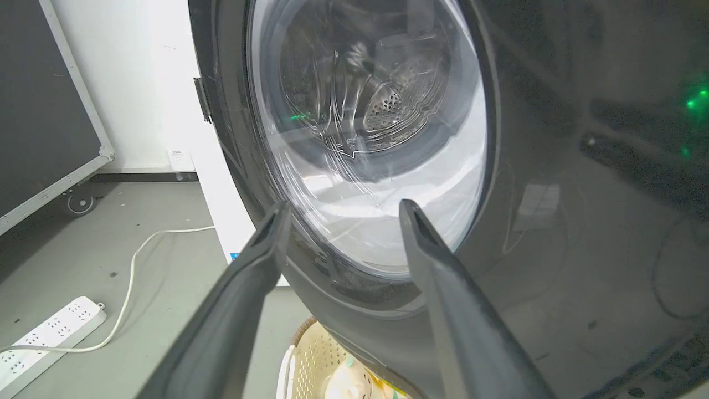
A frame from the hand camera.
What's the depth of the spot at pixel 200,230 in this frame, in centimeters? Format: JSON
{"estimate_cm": 86.6}
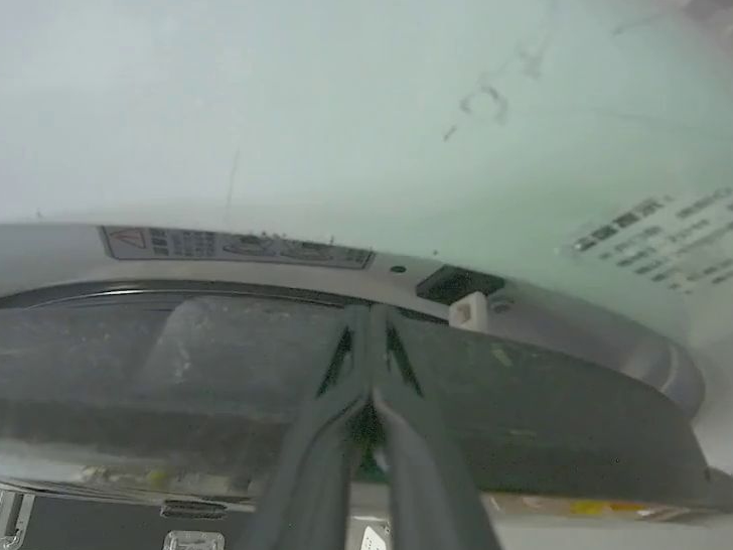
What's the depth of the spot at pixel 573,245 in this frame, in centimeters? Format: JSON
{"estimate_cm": 9.7}
